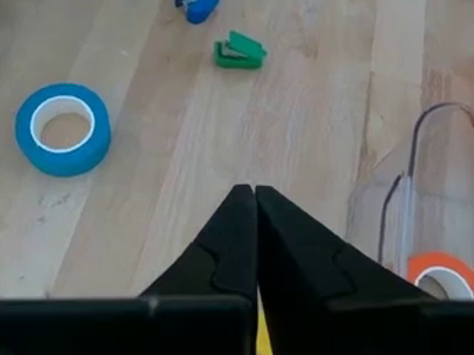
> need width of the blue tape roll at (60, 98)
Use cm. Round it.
About 6 centimetres
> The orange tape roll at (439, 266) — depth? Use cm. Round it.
About 30 centimetres
